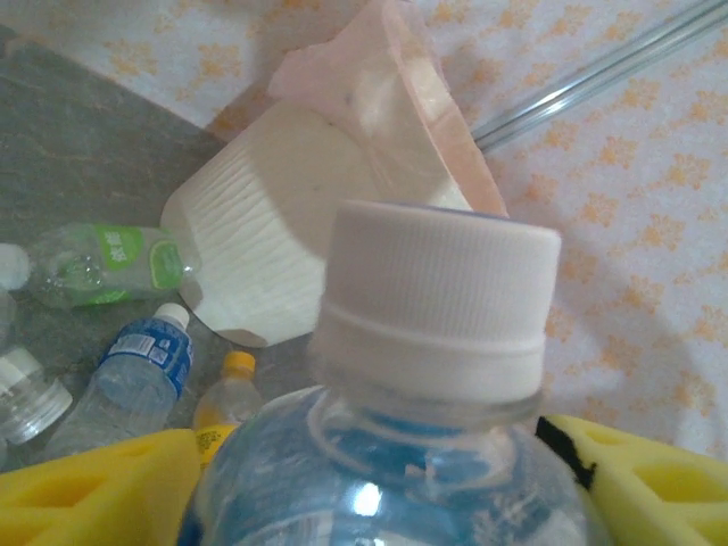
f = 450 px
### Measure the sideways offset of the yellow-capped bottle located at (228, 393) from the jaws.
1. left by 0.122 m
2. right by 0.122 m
1. left by 0.122 m

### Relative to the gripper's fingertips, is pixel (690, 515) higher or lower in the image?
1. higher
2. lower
2. lower

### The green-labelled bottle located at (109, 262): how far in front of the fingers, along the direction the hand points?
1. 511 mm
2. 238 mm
2. 238 mm

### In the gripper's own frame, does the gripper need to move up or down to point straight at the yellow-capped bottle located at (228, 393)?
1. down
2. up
1. down

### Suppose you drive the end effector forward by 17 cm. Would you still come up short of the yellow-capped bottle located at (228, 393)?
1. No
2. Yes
2. Yes

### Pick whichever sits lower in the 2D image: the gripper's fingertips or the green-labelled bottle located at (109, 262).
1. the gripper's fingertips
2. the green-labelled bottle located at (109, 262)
1. the gripper's fingertips

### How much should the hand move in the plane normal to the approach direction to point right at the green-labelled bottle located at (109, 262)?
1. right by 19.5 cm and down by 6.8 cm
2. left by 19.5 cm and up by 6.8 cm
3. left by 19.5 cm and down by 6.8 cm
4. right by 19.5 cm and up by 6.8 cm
3. left by 19.5 cm and down by 6.8 cm

